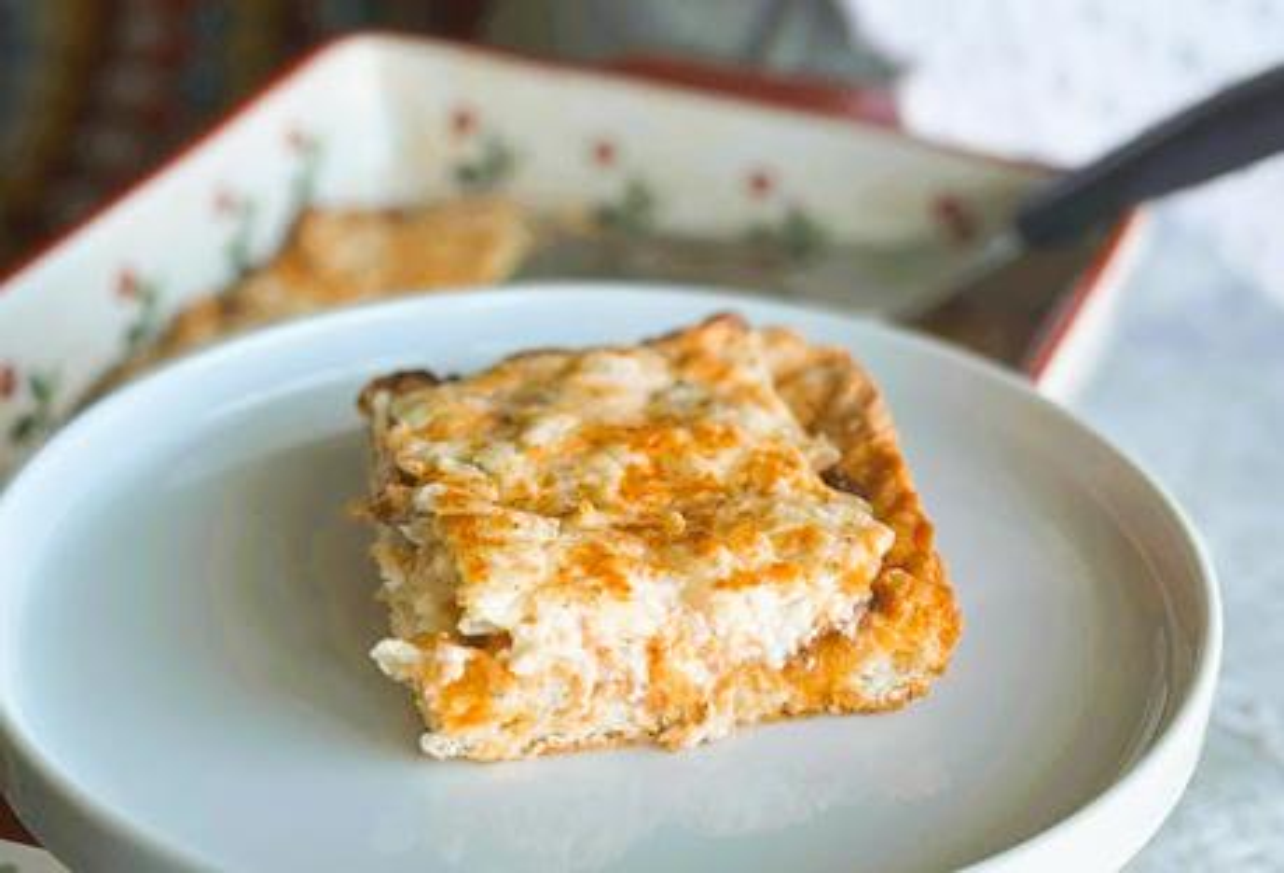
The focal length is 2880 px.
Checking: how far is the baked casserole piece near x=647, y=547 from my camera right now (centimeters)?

45.7 cm

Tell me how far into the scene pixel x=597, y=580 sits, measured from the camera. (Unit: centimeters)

44.8 cm

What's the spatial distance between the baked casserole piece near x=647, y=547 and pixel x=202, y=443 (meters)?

0.111 m

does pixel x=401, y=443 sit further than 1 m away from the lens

No

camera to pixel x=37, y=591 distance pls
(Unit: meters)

0.484 m

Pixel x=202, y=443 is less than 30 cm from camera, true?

No

